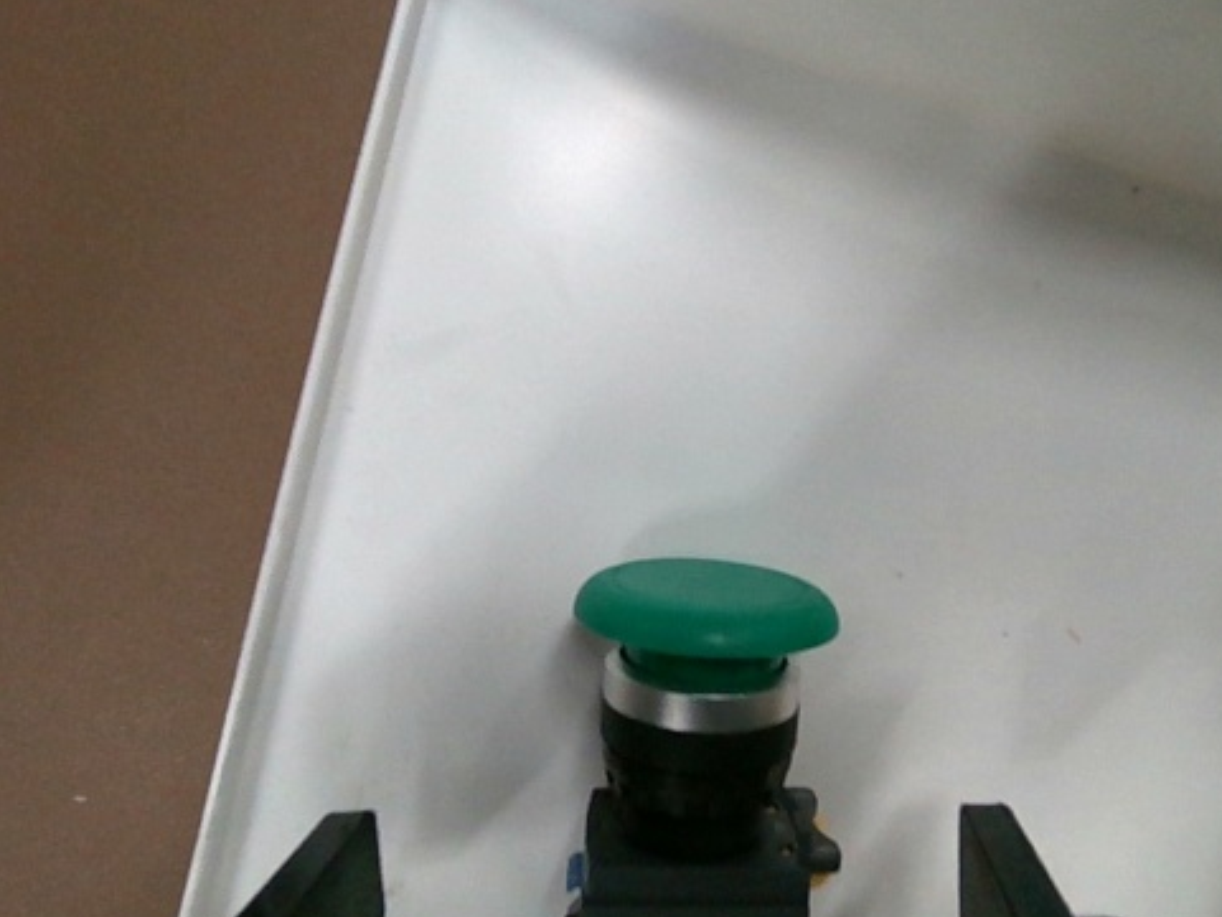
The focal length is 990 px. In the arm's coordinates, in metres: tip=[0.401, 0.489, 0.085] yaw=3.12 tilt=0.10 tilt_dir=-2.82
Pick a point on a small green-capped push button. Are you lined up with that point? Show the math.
Small green-capped push button: at (697, 623)
Spot straight below the gripper: (670, 826)
Error right in the image ≈ 0.003 m
Error up in the image ≈ 0.040 m
Image right, in the arm's axes = (cos(yaw), sin(yaw)) = (cos(3.12), sin(3.12)) = (-1.000, 0.022)
Image up, in the arm's axes = (-sin(yaw), cos(yaw)) = (-0.022, -1.000)
Move = error right · image right + error up · image up = 0.003 · (-1.000, 0.022) + 0.040 · (-0.022, -1.000) = (-0.004, -0.040) m
Goal = tip + move = (0.401, 0.489) + (-0.004, -0.040) = (0.397, 0.449) m
Length of the move = √((-0.004)² + (-0.040)²) = 0.040 m
Lined up (within 0.02 m)? 0.040 ≥ 0.02, so no
